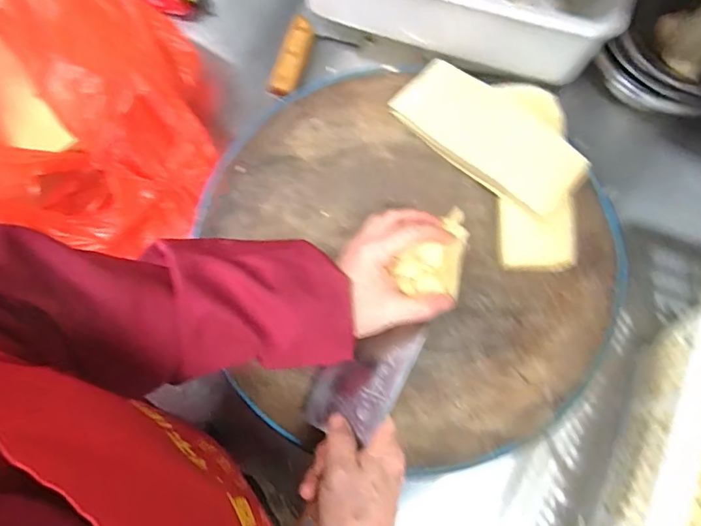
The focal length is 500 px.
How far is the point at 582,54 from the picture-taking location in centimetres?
46.0

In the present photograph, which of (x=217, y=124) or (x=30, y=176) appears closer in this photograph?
(x=30, y=176)

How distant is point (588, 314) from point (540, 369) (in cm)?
7.0

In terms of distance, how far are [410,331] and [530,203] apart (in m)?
0.170

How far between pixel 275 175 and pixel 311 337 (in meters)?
0.197

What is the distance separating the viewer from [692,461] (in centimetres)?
34.6

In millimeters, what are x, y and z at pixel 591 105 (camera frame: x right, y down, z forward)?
(301, -197, 620)

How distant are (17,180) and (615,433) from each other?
0.625 metres

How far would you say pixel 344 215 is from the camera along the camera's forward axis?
497mm

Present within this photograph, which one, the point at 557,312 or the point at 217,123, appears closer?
the point at 557,312

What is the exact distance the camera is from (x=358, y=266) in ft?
1.349

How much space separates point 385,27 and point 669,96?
0.308m

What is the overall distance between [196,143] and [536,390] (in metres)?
0.408

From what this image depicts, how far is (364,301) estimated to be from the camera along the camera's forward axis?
0.401 m

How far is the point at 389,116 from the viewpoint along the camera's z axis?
52.0 cm

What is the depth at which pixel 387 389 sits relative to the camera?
1.323 ft

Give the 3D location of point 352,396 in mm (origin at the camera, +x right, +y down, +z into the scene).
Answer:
(1, 111, 412)

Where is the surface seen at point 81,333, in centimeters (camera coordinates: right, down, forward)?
(-16.0, 4.2, 29.6)

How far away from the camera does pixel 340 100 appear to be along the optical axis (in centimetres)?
52.5

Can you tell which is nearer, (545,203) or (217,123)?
(545,203)

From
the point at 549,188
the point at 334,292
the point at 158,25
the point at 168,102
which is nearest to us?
the point at 334,292

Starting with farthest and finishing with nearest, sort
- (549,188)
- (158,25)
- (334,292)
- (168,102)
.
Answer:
(158,25)
(168,102)
(549,188)
(334,292)

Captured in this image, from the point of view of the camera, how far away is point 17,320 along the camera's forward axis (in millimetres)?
269
